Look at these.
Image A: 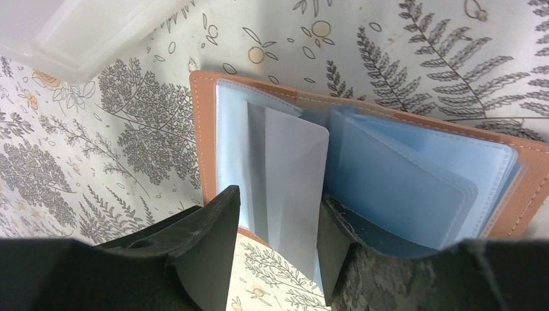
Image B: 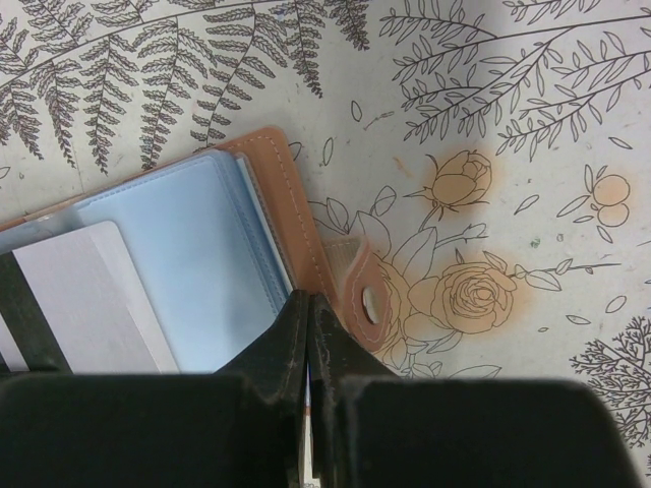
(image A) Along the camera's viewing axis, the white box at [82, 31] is 12.7cm out.
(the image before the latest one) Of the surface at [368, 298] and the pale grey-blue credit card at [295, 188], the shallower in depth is the surface at [368, 298].
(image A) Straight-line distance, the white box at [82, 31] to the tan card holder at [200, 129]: 6.9cm.
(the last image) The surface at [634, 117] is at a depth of 13.0cm.
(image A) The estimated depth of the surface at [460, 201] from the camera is 10.0cm.
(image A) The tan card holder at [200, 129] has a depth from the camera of 16.1cm.
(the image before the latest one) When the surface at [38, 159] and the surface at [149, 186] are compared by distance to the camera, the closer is the surface at [149, 186].
